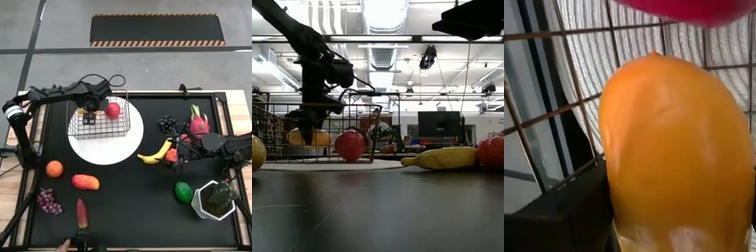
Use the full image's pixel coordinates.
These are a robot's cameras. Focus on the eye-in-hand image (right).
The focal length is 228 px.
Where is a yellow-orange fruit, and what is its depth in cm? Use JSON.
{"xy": [677, 154], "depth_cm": 7.3}
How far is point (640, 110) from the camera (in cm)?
7.3
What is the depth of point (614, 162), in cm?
7.9
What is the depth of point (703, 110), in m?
0.07
